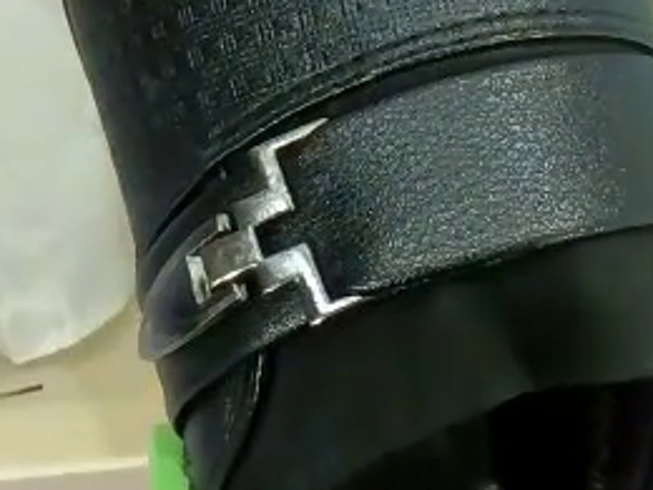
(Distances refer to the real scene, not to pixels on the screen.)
Question: How far off is pixel x=631, y=101 from pixel x=556, y=197? Tell me briefly.
Answer: 17 millimetres or so.

Question: Does pixel x=262, y=239 sit beyond the 200 millimetres mark from the camera?
Answer: No.

Question: Would you say pixel x=556, y=197 sits under 200 millimetres away from the camera?
Answer: Yes.

Question: At what distance from the camera does pixel x=536, y=104 appear? Tell me briefly.
Answer: 99 millimetres or so.

Question: Guess how far pixel x=325, y=234 is from the lens. Answer in a sentence.
Answer: I'd say 101 millimetres.

